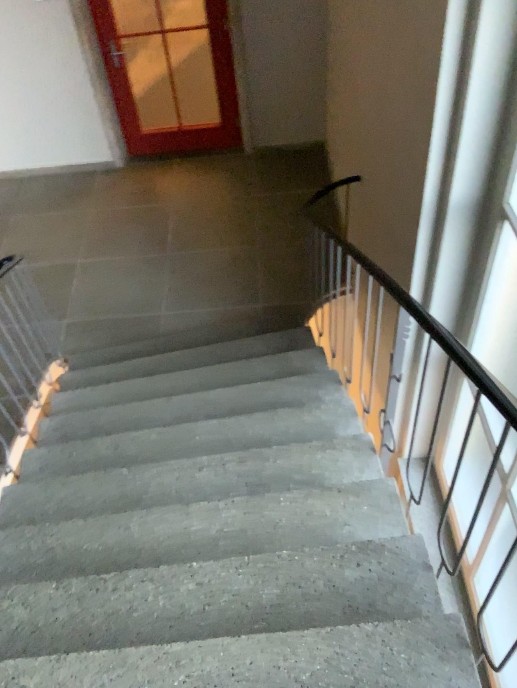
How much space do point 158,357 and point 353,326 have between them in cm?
144

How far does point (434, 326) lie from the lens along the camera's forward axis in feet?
7.20

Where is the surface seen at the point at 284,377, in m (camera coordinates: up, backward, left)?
(-0.19, -3.55, -0.14)

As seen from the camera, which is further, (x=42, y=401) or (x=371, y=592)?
(x=42, y=401)

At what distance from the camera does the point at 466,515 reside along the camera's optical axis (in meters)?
2.70

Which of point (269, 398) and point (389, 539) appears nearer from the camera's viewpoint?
point (389, 539)

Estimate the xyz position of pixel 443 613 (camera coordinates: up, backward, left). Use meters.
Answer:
(-0.79, -1.87, -0.54)

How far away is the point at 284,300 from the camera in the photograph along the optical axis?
15.1ft

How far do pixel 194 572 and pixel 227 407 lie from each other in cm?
126

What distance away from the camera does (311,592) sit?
79.4 inches

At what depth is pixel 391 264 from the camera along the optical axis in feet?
10.4

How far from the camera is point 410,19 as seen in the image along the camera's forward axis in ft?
8.15

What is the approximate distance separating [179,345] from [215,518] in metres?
1.95

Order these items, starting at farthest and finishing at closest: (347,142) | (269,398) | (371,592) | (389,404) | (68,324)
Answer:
(68,324) > (347,142) > (269,398) > (389,404) > (371,592)

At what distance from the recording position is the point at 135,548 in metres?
2.31

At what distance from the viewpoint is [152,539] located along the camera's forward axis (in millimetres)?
2339

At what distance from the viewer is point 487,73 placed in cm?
206

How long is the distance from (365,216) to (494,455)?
2279mm

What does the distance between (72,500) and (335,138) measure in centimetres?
314

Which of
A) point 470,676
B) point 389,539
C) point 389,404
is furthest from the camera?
point 389,404

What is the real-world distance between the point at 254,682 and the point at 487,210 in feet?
5.85

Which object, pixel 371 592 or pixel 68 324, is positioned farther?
pixel 68 324

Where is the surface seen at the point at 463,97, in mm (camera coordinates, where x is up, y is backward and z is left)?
(824, -2147, -684)
